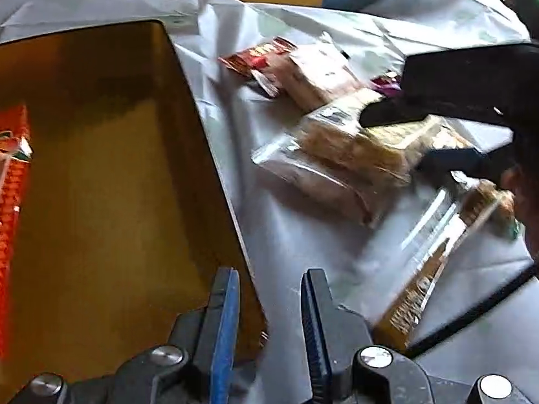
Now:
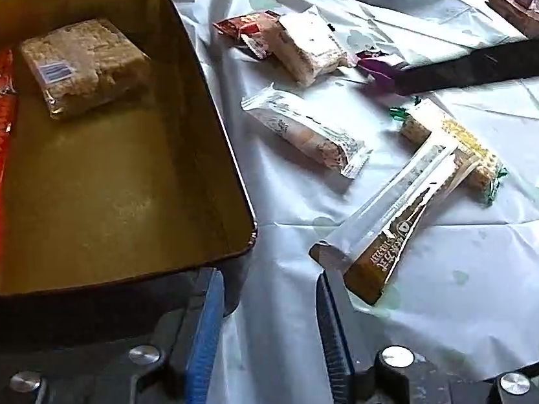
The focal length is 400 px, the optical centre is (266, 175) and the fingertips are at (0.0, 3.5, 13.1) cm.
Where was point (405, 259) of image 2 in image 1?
[426, 316]
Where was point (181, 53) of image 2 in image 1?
[187, 109]
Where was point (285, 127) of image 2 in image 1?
[299, 178]
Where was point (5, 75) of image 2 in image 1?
[17, 136]
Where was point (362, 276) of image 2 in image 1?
[381, 340]
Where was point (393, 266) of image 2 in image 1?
[413, 327]
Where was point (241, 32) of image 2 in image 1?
[251, 68]
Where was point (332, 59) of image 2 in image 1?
[347, 93]
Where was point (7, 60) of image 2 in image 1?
[20, 117]
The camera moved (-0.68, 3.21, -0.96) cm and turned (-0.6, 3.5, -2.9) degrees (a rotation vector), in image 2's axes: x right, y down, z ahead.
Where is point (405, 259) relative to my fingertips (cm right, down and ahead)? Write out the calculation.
Same point in image 1: (426, 316)
Lens distortion: too large to triangulate
Estimated depth ≈ 22.0 cm
Right of the camera ≈ 8.1 cm
Down from the camera ≈ 4.9 cm
From the fingertips = (right, down, depth) − fingertips = (8.1, 4.9, 22.0) − (0.0, 3.5, 13.1) = (8.1, 1.4, 8.9) cm
Would closing now pinch that exact spot? no
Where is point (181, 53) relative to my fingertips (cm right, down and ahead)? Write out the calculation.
Same point in image 1: (187, 109)
Lens distortion: too large to triangulate
Estimated depth ≈ 24.5 cm
Right of the camera ≈ -5.5 cm
Down from the camera ≈ -7.8 cm
From the fingertips = (right, down, depth) − fingertips = (-5.5, -7.8, 24.5) − (0.0, 3.5, 13.1) = (-5.5, -11.3, 11.4) cm
Would closing now pinch that exact spot? no
